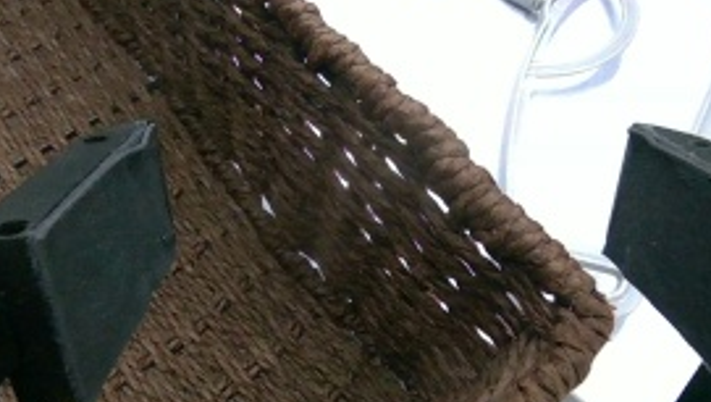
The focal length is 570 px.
Q1. I'd like the distance from the camera to point x=547, y=240.
A1. roughly 12 centimeters

Q2. From this vantage point, how far off is point x=573, y=151?
A2. roughly 29 centimeters

Q3. Which is more close to camera, point x=431, y=366 or point x=539, y=122?
A3. point x=431, y=366

Q4. Tell me how far into the scene point x=644, y=363 sits, measured from the camera.
A4. roughly 24 centimeters

Q5. How far does point x=187, y=313 lie from the point of view of this shot?
A5. roughly 21 centimeters

Q6. I'd like the distance from the camera to point x=350, y=313.
A6. roughly 22 centimeters

Q7. How much is the distance from point x=350, y=313 to point x=187, y=313?
A7. roughly 6 centimeters

